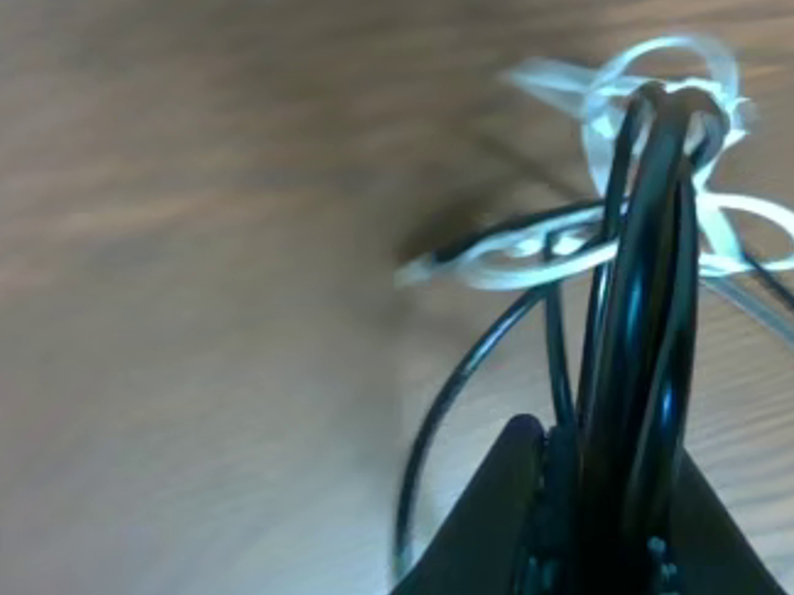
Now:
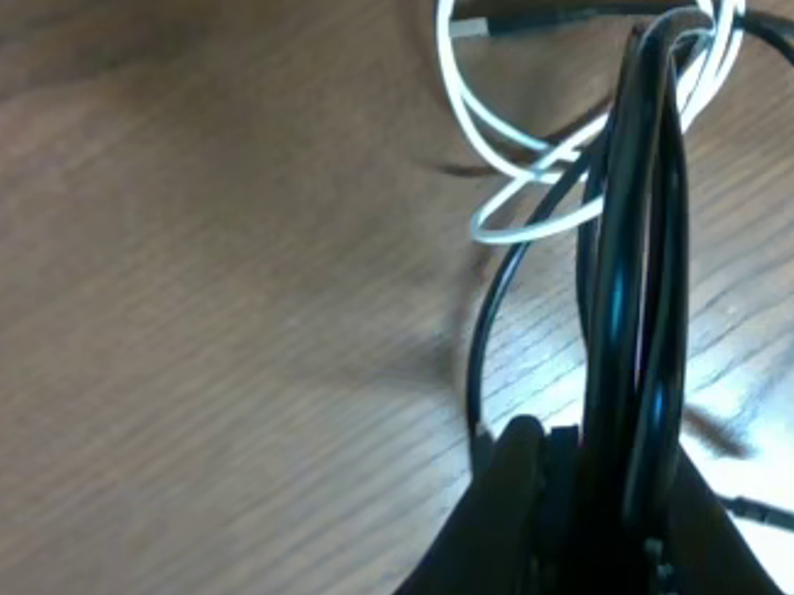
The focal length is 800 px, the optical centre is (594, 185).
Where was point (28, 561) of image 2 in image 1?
[71, 568]
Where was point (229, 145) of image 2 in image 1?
[363, 267]
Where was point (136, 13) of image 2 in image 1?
[331, 145]
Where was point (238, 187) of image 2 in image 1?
[359, 302]
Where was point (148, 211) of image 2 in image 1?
[282, 300]
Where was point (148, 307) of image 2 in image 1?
[253, 377]
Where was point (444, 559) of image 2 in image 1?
on the gripper
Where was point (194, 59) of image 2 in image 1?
[361, 193]
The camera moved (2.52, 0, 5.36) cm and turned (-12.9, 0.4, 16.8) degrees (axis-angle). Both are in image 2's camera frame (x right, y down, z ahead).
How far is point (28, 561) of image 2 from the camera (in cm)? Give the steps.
Match in image 1: (71, 568)
Lens distortion: too large to triangulate
Estimated depth: about 22.2 cm
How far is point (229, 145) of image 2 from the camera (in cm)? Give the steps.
Match in image 1: (363, 267)
Lens distortion: small
Without the rotation = (363, 267) rotated by (12.9, -0.4, -16.8) degrees = (366, 153)
Shift in x = 366 - 229 = 137 px
Pixels from centre = 366 - 594 = -228 px
Depth = (focal length * move right - pixels from centre * move ahead) / shift = (800 * 2.52 - (-228) * 5.36) / 137 = (2016 - (-1222.08)) / 137 = 3238.08 / 137 = 23.6 cm
